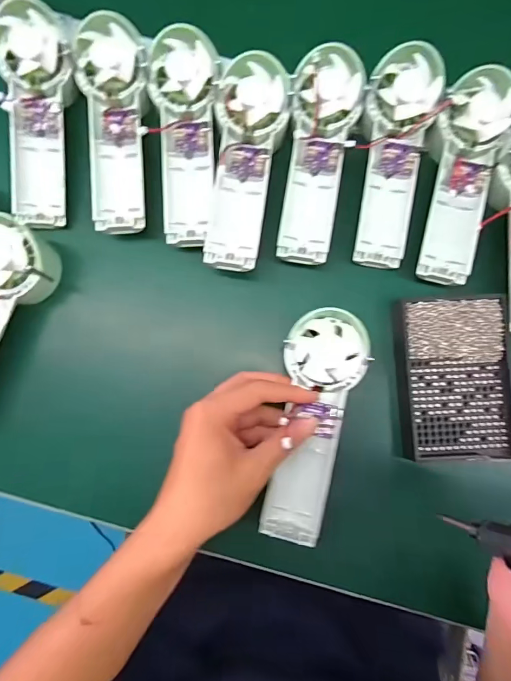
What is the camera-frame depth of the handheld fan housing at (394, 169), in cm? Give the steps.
Edges: (417, 40), (362, 266)
Real span across the view ≈ 20.0 cm
Span in pixels = √((417 − 362)² + (266 − 40)²) = 233 px
Focal length ≈ 400 px
Depth = focal length × real span ÷ span in pixels = 400 × 20.0 ÷ 233 = 34.3 cm
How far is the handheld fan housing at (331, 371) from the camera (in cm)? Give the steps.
Edges: (342, 309), (274, 538)
Real span across the view ≈ 18.7 cm
Span in pixels = √((342 − 274)² + (538 − 309)²) = 239 px
Depth = focal length × real span ÷ span in pixels = 400 × 18.7 ÷ 239 = 31.3 cm
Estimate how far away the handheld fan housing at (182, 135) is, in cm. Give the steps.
Edges: (185, 24), (176, 247)
Real span across the view ≈ 19.2 cm
Span in pixels = √((185 − 176)² + (247 − 24)²) = 223 px
Depth = focal length × real span ÷ span in pixels = 400 × 19.2 ÷ 223 = 34.4 cm
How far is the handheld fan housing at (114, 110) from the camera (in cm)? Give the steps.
Edges: (104, 11), (125, 234)
Real span across the view ≈ 19.1 cm
Span in pixels = √((125 − 104)² + (234 − 11)²) = 224 px
Depth = focal length × real span ÷ span in pixels = 400 × 19.1 ÷ 224 = 34.1 cm
